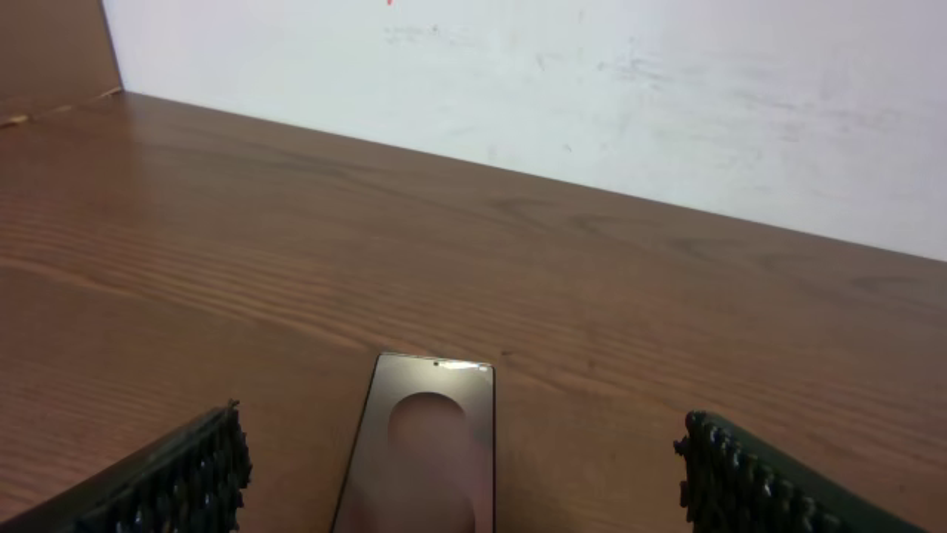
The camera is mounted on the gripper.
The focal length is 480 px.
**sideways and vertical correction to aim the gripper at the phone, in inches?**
I'd say 1.1in to the left and 5.5in down.

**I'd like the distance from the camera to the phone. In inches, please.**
10.1in.

